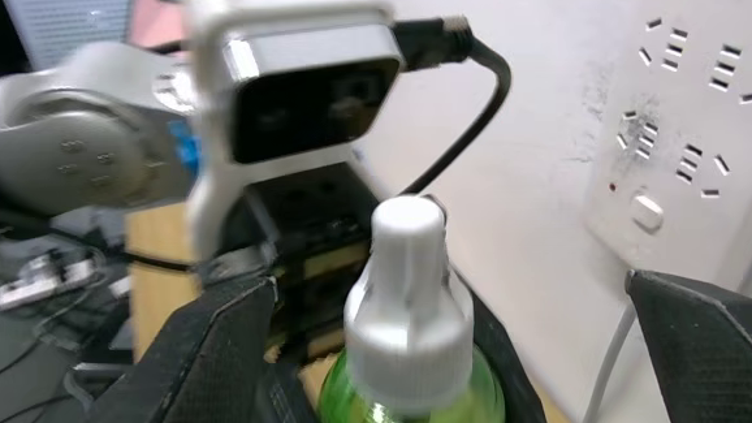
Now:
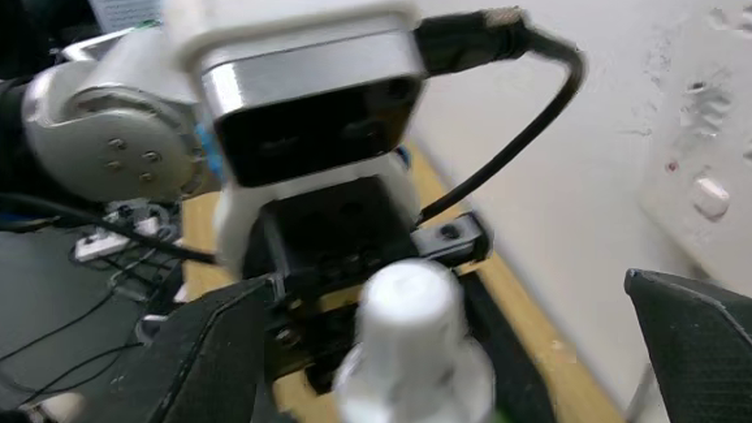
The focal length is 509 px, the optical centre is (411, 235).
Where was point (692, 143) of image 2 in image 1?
[629, 165]
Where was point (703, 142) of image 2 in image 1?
[638, 164]
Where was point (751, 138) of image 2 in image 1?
[680, 158]
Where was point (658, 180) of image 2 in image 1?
[600, 200]
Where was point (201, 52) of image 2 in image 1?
moved
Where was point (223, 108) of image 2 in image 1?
moved
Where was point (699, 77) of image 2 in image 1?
[632, 106]
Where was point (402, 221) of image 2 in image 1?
moved
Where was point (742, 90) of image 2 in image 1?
[668, 116]
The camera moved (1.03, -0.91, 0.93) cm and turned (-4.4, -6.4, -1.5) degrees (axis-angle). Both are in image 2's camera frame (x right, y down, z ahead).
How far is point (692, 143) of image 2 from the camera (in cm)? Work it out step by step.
In image 1: (629, 165)
Lens distortion: small
Without the rotation = (629, 165) rotated by (4.4, 6.4, 1.5) degrees = (706, 126)
Disparity in y = 126 - 143 = -17 px
Pixels from centre = 126 - 235 = -109 px
Depth = (focal length · move down - pixels from centre · move ahead) / disparity = (509 · (-0.91) - (-109) · 0.93) / (-17) = (-463.19 - (-101.37)) / (-17) = -361.82 / (-17) = 21.3 cm
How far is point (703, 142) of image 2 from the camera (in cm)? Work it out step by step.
In image 1: (638, 164)
Lens distortion: small
Without the rotation = (638, 164) rotated by (4.4, 6.4, 1.5) degrees = (716, 125)
Disparity in y = 125 - 142 = -17 px
Pixels from centre = 125 - 235 = -110 px
Depth = (focal length · move down - pixels from centre · move ahead) / disparity = (509 · (-0.91) - (-110) · 0.93) / (-17) = (-463.19 - (-102.3)) / (-17) = -360.89 / (-17) = 21.2 cm
